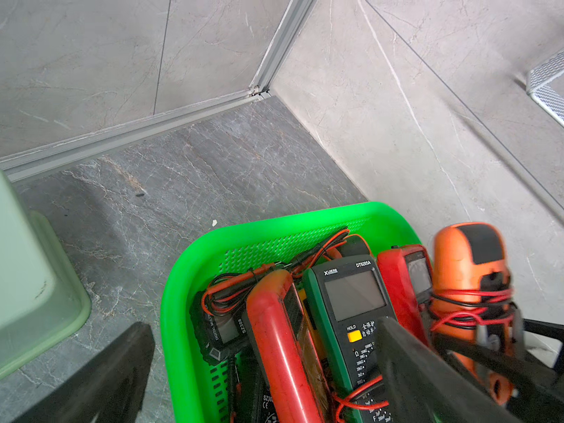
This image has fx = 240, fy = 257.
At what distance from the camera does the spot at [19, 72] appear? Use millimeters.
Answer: The scene depth at the spot at [19, 72] is 217mm.
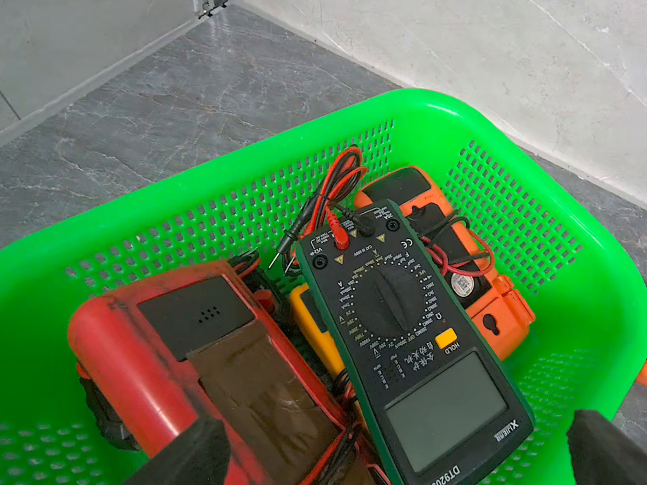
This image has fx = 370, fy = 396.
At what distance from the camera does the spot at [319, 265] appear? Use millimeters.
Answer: The scene depth at the spot at [319, 265] is 247mm.
